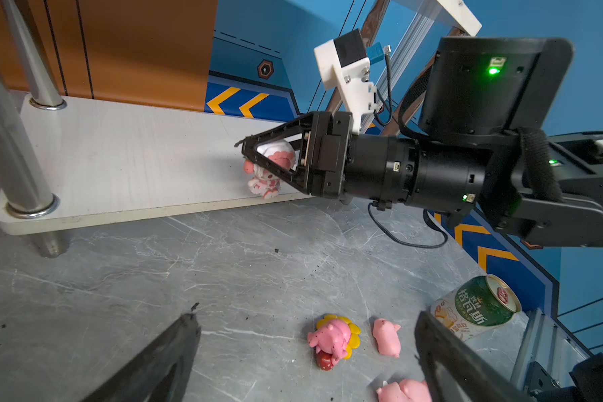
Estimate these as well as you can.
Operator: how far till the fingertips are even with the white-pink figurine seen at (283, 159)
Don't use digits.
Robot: fifteen centimetres
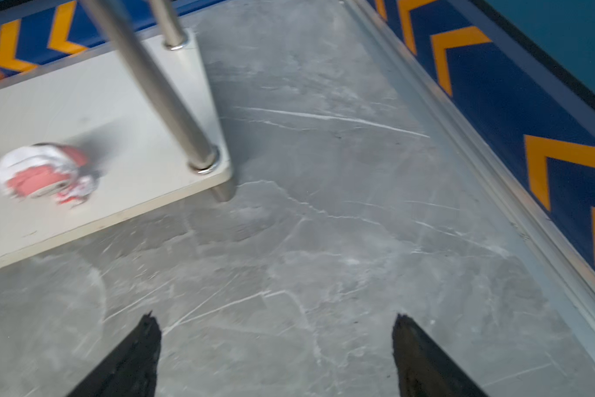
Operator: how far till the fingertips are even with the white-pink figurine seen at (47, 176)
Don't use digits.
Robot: thirteen centimetres
